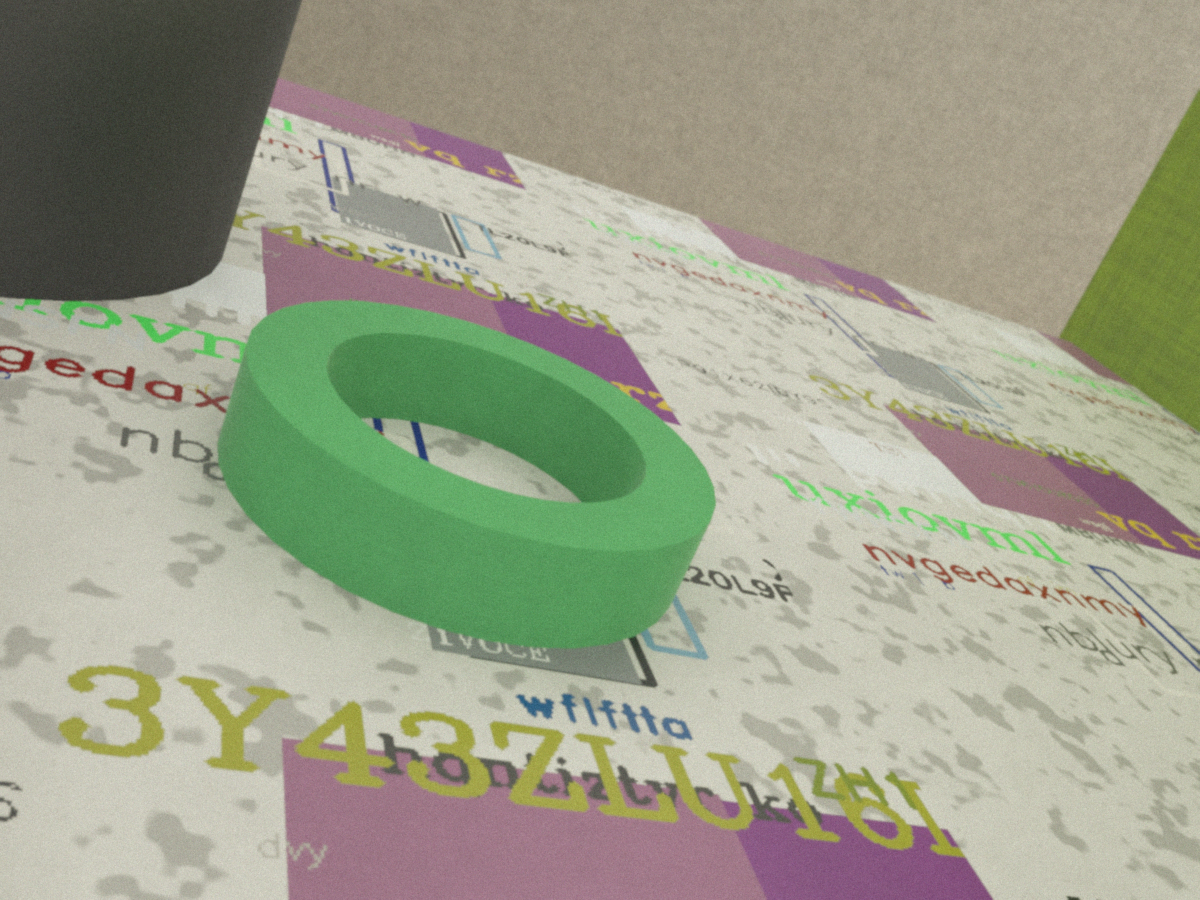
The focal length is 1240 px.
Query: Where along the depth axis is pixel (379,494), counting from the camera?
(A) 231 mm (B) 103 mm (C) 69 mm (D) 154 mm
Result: (A) 231 mm
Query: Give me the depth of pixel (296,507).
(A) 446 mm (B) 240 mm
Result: (B) 240 mm
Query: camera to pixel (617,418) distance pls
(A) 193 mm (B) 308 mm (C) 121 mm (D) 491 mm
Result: (B) 308 mm
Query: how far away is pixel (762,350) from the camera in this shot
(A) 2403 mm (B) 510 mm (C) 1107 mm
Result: (B) 510 mm
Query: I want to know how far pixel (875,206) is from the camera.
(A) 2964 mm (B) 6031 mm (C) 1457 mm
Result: (A) 2964 mm
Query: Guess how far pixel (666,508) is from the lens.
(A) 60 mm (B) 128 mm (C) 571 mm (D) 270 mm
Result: (D) 270 mm
